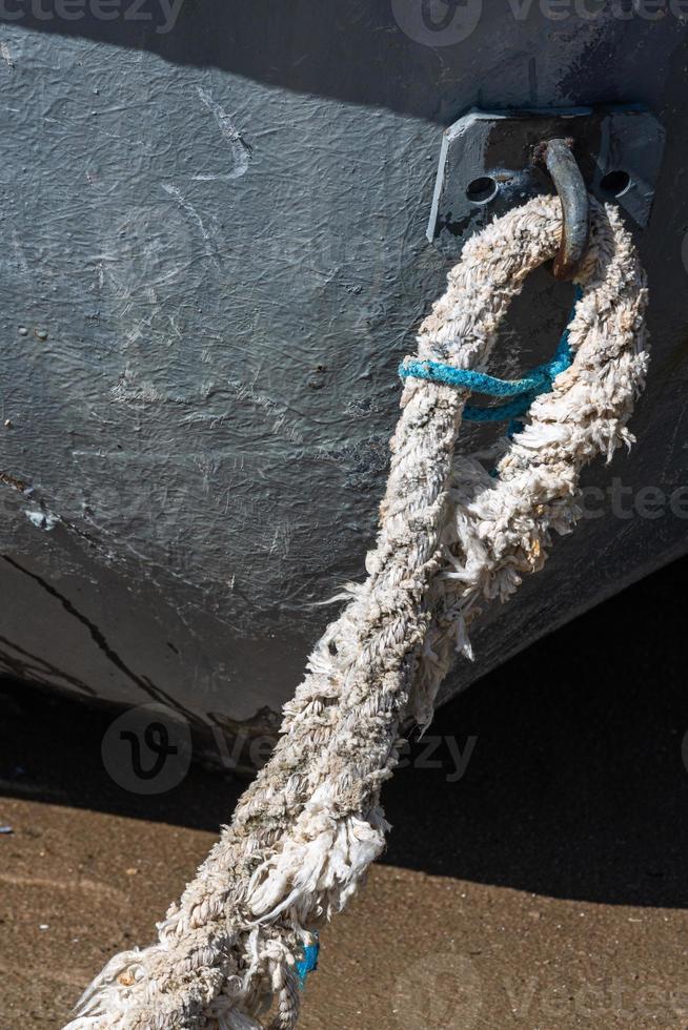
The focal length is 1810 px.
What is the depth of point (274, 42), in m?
1.988
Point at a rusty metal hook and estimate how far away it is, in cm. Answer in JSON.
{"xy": [569, 204], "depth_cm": 200.8}
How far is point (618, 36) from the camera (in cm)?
200.1
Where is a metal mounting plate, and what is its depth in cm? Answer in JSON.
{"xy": [524, 181], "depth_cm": 205.2}
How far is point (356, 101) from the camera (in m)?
2.013
